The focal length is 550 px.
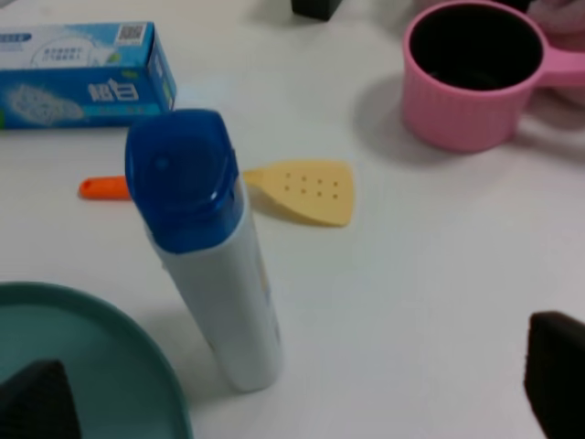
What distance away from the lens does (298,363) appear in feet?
0.966

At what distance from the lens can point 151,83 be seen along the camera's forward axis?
0.381 metres

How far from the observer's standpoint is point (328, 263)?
0.329 metres

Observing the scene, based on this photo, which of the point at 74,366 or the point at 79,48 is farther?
the point at 79,48

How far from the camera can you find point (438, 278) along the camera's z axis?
32.0cm

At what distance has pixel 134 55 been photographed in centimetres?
37.1

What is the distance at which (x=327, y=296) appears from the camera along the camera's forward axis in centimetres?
31.6

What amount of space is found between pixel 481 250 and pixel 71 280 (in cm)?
24.3

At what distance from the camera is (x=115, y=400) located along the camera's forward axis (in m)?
0.287

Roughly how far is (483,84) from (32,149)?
32.4cm

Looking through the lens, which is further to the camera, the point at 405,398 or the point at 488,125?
the point at 488,125

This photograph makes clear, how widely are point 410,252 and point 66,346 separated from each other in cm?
20.1

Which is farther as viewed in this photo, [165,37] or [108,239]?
[165,37]

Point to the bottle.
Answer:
(206, 257)

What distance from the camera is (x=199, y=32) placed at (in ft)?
1.544

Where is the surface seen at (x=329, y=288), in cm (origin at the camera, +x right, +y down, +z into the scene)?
(2.3, 4.1, 31.9)

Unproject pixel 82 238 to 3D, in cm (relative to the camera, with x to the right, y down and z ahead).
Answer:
(-13.0, 1.4, 35.2)

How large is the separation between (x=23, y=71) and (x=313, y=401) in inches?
11.07
